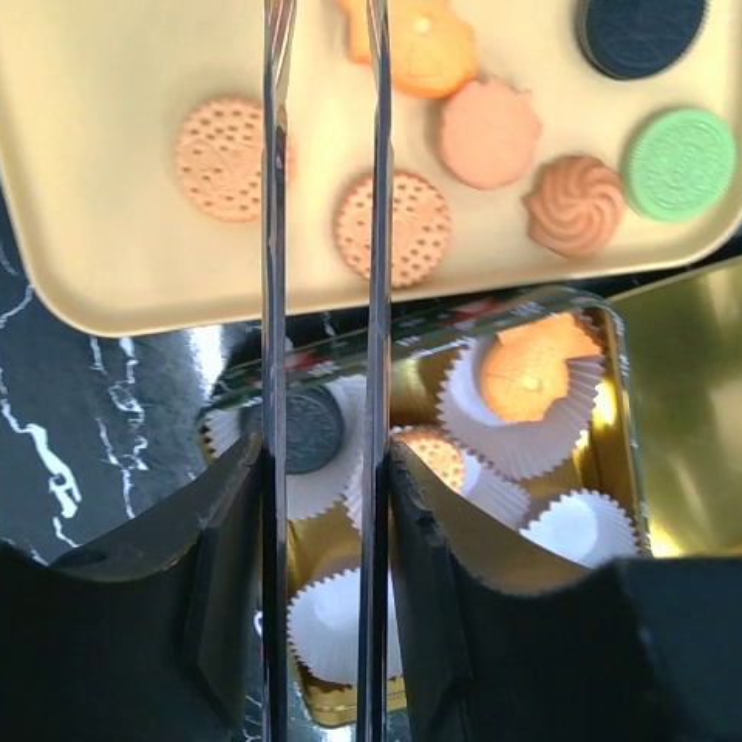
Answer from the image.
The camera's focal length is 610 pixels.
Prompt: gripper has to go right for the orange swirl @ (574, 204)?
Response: yes

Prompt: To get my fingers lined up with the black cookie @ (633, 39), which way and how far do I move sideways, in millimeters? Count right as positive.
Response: +116

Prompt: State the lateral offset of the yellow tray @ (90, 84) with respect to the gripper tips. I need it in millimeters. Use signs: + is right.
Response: -97

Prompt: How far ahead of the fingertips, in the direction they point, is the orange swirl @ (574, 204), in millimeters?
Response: 132

